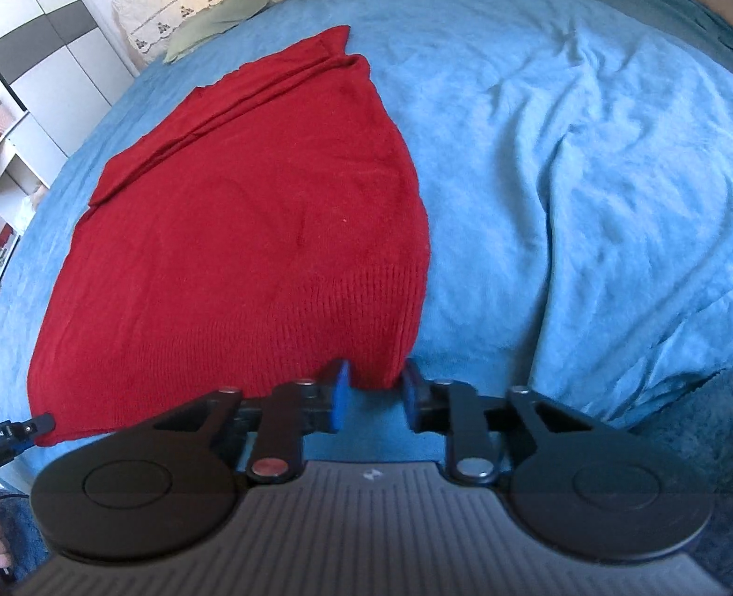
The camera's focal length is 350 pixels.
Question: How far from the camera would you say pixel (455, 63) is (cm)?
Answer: 25.7 centimetres

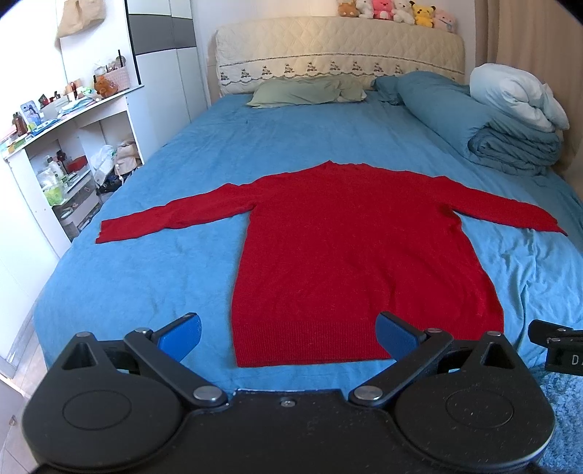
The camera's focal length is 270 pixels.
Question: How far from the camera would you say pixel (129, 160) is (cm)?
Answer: 115.6 centimetres

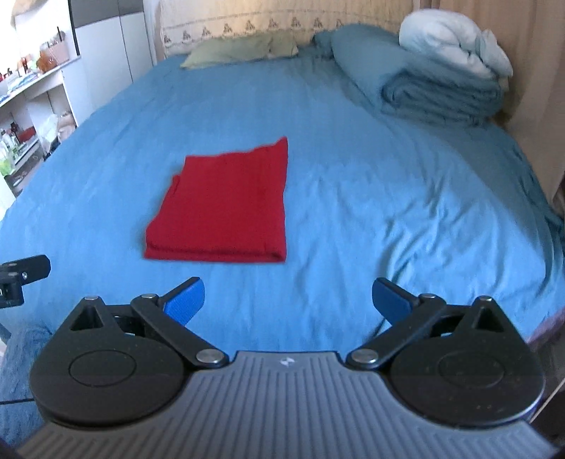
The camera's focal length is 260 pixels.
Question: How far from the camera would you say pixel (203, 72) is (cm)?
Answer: 112.0 centimetres

